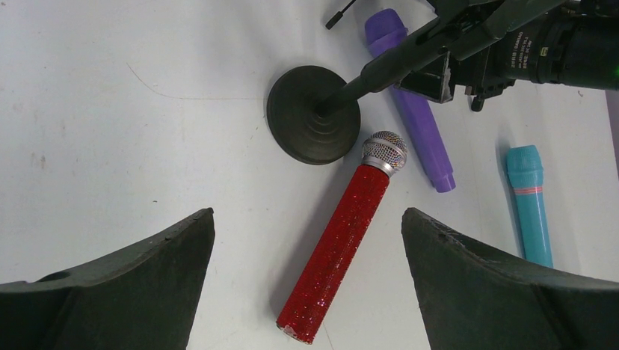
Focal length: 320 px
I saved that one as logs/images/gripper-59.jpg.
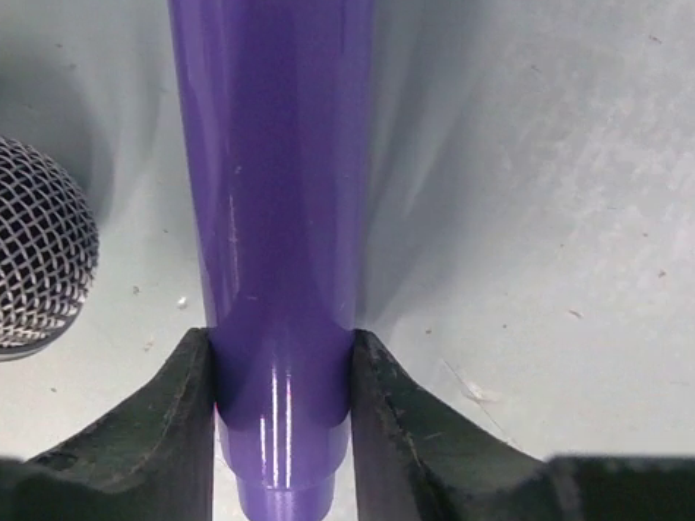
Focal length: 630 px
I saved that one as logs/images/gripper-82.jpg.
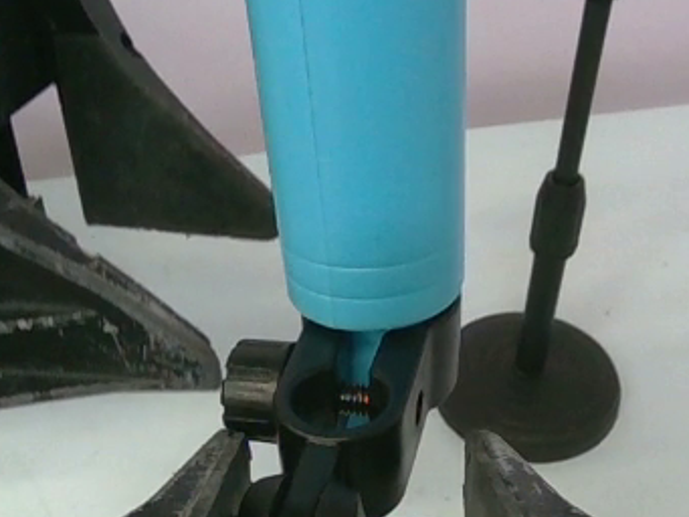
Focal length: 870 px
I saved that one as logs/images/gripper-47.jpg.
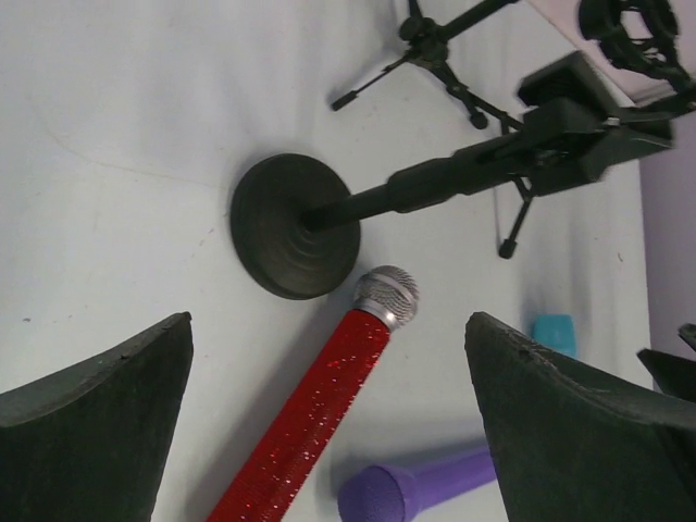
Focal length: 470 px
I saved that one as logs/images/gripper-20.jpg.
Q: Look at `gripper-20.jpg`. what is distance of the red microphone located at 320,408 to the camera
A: 310 millimeters
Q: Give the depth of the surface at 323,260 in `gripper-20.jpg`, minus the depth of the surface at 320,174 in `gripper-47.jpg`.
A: 216 millimeters
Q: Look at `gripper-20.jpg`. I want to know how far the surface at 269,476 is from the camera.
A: 283 millimeters
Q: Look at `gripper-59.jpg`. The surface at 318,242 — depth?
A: 325 millimeters
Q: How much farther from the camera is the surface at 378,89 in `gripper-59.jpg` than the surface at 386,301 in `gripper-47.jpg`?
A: 115 millimeters
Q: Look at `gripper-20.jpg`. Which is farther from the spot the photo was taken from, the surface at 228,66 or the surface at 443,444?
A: The surface at 443,444
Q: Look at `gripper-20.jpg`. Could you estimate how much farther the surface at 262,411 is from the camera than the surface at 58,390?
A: 237 millimeters
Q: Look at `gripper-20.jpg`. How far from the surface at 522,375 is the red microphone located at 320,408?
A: 225 millimeters
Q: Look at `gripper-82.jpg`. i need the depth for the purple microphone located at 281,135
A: 97 millimeters
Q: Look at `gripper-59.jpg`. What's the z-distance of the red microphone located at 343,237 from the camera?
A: 319 millimeters
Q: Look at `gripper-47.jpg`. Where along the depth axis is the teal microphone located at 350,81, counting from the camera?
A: 123 millimeters
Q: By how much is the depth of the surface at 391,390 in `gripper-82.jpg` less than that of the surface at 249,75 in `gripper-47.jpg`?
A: 632 millimeters
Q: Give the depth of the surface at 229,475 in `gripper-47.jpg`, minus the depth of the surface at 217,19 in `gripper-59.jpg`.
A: -207 millimeters
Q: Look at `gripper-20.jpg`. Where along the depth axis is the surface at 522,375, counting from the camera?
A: 104 millimeters
